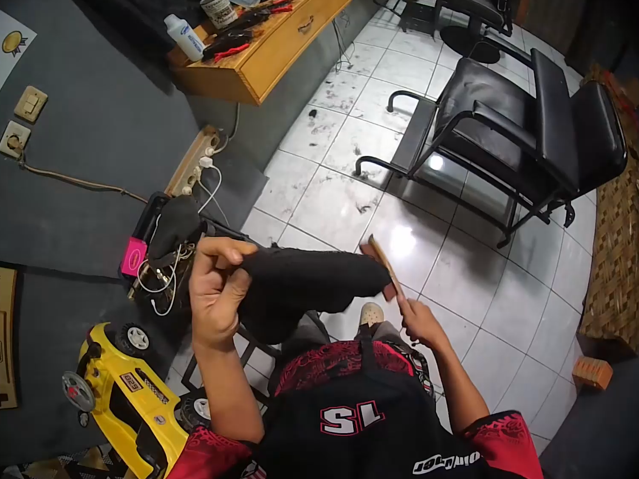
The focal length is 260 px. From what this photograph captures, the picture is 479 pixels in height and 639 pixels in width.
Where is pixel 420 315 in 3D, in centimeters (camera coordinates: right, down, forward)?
(19.3, 13.8, 44.8)

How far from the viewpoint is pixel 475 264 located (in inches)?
45.13

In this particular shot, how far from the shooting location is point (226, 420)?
0.871 feet

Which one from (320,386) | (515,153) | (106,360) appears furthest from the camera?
(515,153)

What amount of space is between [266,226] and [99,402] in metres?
1.25

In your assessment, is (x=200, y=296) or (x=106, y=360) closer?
(x=200, y=296)

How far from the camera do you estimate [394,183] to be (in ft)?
4.31

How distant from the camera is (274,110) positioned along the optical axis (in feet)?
4.35

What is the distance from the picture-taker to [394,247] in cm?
128.8

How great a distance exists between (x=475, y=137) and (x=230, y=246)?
0.84 meters

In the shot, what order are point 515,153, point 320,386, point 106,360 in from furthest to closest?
point 515,153
point 106,360
point 320,386

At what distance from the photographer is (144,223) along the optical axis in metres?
0.81

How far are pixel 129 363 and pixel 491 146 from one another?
1392 mm

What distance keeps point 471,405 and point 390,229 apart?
102.8cm

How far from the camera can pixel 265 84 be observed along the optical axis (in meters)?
0.70

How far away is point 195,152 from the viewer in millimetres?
880

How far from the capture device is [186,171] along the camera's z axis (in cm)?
87.5

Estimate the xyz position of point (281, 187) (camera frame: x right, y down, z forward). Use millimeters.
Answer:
(-212, -296, 1464)

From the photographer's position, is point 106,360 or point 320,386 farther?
point 106,360

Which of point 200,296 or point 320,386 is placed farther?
point 320,386

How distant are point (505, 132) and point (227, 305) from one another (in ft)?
2.60

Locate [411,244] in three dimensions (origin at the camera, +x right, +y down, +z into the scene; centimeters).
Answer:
(46.7, 2.4, 127.0)

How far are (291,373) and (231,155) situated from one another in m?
1.04
